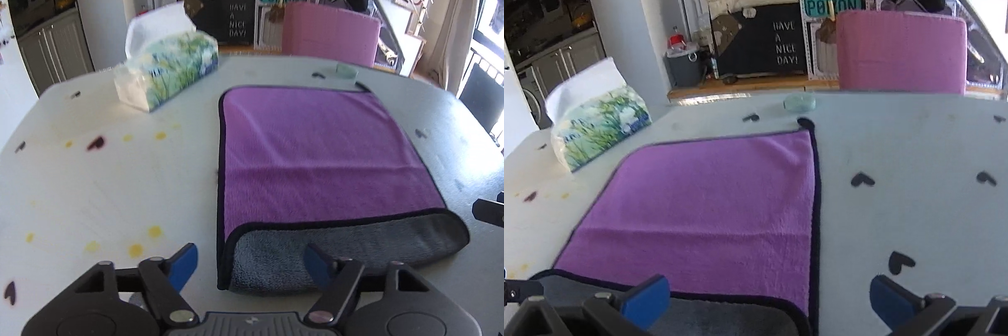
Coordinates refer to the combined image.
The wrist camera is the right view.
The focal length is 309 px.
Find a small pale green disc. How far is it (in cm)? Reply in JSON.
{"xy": [799, 103], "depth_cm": 46.6}
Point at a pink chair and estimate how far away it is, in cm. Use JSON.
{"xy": [901, 51], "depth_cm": 138.2}
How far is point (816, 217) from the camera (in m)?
0.293
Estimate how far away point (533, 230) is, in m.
0.340
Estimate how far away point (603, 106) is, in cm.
44.9
